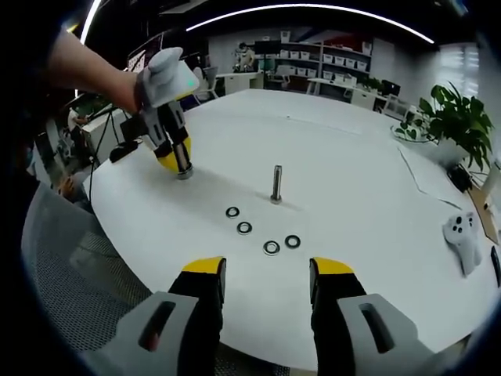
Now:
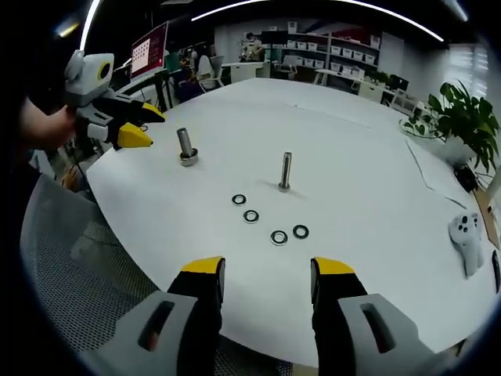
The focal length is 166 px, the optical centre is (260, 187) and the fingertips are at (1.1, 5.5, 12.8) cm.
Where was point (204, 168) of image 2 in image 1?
[199, 182]
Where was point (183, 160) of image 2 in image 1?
[178, 174]
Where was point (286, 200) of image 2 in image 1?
[278, 212]
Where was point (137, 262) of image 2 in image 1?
[135, 272]
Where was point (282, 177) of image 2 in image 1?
[274, 189]
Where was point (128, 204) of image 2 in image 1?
[125, 215]
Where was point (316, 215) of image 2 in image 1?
[309, 225]
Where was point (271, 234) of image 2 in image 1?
[264, 245]
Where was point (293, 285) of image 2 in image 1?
[287, 292]
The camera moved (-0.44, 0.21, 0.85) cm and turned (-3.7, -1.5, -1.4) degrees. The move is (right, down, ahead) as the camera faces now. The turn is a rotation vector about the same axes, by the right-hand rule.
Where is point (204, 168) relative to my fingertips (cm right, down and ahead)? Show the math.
Match in image 1: (199, 182)
Lens distortion: small
Without the rotation = (199, 182) rotated by (3.7, 1.5, 1.4) degrees = (204, 170)
Shift in y = 170 − 168 = 2 px, too small to triangulate
Estimated depth ≈ 27.5 cm
Right of the camera ≈ -9.7 cm
Down from the camera ≈ -3.2 cm
From the fingertips = (right, down, depth) − fingertips = (-9.7, -3.2, 27.5) − (1.1, 5.5, 12.8) = (-10.8, -8.7, 14.7) cm
If I closed now, would that point be between the fingertips? no
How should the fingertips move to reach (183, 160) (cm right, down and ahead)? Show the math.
Match in image 1: (178, 174)
Lens distortion: small
Without the rotation = (178, 174) rotated by (3.7, 1.5, 1.4) degrees = (183, 161)
Shift in y = 161 − 160 = 1 px, too small to triangulate
Estimated depth ≈ 27.2 cm
Right of the camera ≈ -13.8 cm
Down from the camera ≈ -4.7 cm
From the fingertips = (right, down, depth) − fingertips = (-13.8, -4.7, 27.2) − (1.1, 5.5, 12.8) = (-14.9, -10.2, 14.4) cm
If I closed now, would that point be between the fingertips? no
